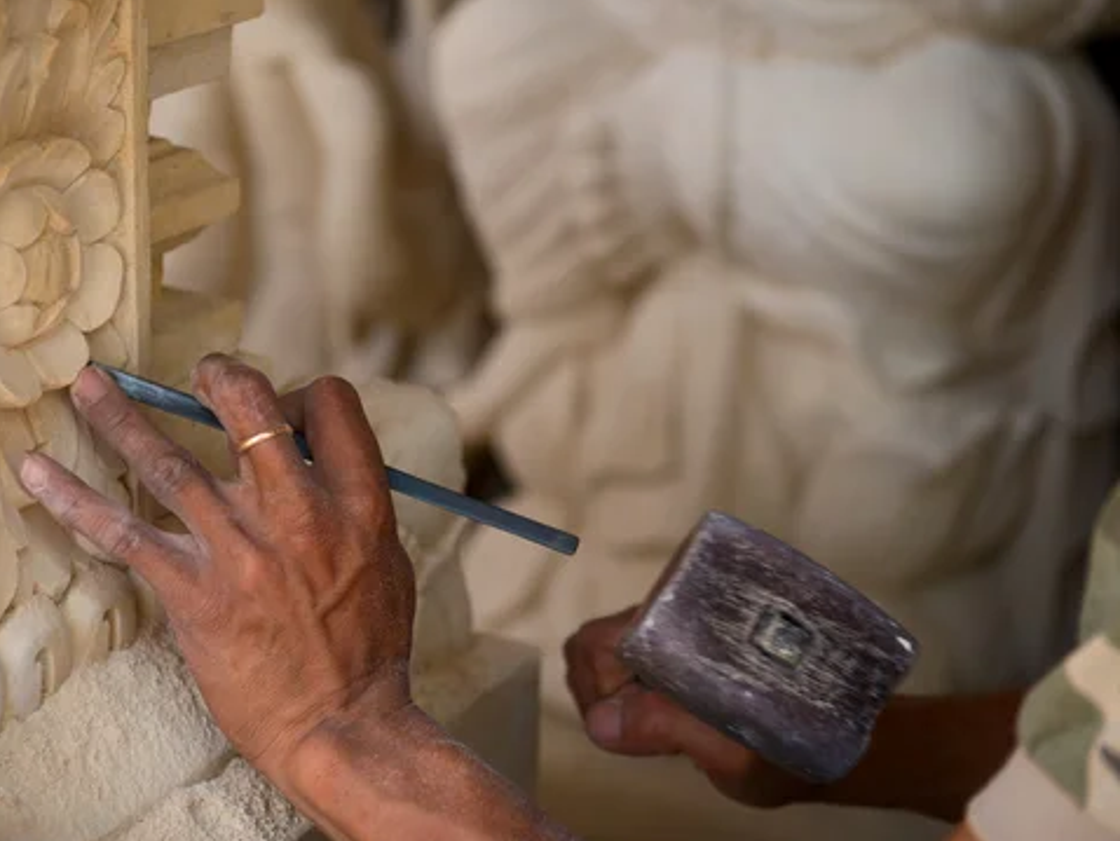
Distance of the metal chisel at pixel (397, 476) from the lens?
Approx. 45.6in.
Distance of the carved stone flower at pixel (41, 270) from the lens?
Approx. 43.7in.
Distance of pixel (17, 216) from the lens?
Approx. 43.1in.
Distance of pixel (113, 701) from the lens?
Approx. 46.2in.
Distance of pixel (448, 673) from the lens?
Approx. 53.8in.
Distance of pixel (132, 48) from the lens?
Approx. 44.8in.
